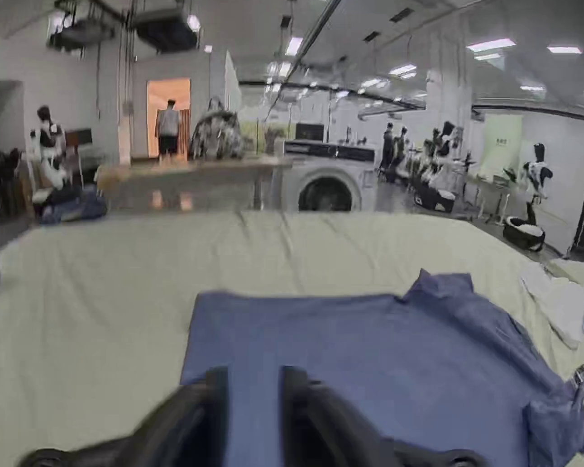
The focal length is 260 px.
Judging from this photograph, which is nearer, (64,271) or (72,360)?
(72,360)

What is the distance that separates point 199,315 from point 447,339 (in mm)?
448

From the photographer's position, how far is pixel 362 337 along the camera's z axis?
397mm

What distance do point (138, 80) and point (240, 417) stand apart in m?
7.165

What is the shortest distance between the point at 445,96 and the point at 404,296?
7208 millimetres

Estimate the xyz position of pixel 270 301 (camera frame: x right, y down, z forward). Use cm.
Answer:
(-3.7, 12.3, 45.8)

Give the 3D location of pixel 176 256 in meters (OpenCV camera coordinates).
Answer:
(-0.279, 0.053, 0.578)

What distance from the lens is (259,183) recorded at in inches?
59.44

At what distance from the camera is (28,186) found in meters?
2.766

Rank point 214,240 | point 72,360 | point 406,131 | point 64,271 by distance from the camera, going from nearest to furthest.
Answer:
point 72,360 < point 64,271 < point 214,240 < point 406,131

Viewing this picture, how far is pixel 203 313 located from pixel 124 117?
6.451 metres

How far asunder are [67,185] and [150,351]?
3.753 m

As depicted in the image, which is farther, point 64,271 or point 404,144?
point 404,144

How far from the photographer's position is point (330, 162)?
1510mm

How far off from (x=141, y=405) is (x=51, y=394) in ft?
0.435

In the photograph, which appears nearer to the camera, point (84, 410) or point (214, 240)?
point (84, 410)

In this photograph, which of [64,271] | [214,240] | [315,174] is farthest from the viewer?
[315,174]

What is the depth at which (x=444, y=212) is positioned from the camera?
4.092m

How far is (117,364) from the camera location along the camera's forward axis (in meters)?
0.263

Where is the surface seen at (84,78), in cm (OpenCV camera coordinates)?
(-438.8, -367.9, 380.8)

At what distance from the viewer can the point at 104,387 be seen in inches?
8.82

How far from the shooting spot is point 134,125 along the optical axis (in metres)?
5.258

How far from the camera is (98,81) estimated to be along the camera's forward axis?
4.103 metres
